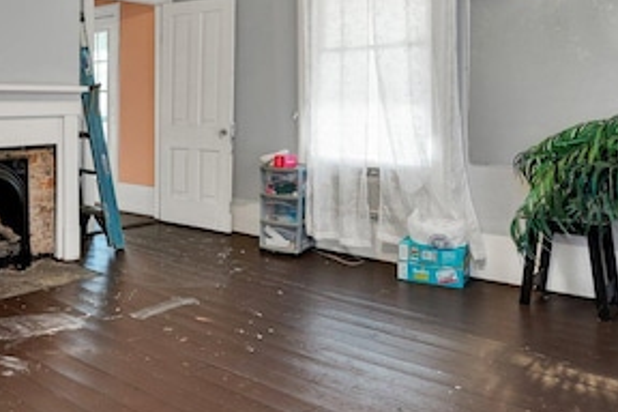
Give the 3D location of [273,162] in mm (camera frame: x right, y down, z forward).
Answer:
(-303, -361, 5250)

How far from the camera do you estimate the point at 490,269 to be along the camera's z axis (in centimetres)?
479

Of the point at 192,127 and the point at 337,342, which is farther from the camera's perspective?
the point at 192,127

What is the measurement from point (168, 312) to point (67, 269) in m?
1.12

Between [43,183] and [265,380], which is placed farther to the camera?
[43,183]

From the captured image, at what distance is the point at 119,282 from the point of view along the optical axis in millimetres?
4101

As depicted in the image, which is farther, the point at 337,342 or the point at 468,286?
the point at 468,286

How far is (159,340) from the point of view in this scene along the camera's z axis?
10.4ft

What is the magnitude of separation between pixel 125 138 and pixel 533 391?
194 inches

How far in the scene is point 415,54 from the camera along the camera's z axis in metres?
4.72

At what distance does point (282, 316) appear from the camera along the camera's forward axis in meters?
3.71

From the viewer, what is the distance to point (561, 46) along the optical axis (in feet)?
14.8

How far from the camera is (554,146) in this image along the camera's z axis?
4216mm

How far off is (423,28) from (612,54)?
3.64ft

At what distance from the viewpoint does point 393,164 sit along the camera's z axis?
4.90m

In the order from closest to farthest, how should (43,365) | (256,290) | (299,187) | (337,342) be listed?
(43,365)
(337,342)
(256,290)
(299,187)

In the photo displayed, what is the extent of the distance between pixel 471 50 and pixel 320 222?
1.67 metres

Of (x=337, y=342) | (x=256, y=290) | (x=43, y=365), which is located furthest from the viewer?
(x=256, y=290)

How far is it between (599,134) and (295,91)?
230 cm

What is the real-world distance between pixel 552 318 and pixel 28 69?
11.8ft

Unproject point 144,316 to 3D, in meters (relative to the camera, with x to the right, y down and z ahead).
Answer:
(-0.90, 0.60, 3.49)

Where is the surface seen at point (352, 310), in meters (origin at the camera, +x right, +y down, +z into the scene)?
(0.22, 0.58, 3.93)

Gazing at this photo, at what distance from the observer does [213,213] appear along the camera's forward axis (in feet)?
19.3
